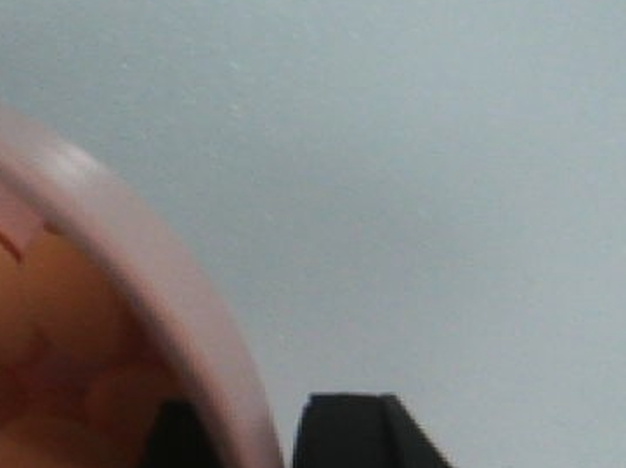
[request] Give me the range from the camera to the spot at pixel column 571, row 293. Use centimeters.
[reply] 28
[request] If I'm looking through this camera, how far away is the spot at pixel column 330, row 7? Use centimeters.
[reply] 31
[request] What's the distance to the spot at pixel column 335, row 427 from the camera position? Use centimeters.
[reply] 11
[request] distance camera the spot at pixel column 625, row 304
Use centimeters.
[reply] 28
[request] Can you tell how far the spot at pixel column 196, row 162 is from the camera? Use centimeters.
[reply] 30
